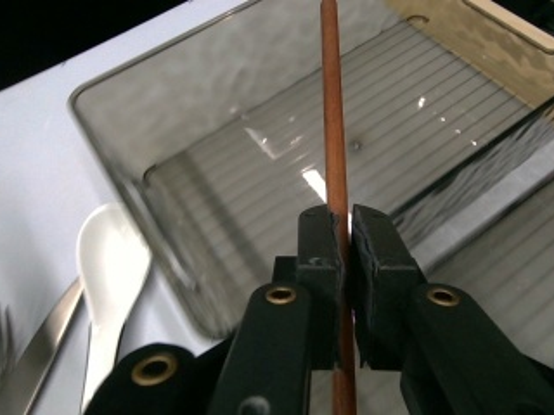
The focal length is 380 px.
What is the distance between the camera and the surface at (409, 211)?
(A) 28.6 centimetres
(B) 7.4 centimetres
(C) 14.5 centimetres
C
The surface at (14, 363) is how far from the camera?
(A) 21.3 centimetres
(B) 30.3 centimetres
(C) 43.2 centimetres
A
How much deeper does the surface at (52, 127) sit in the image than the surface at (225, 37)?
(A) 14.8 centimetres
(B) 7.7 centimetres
B
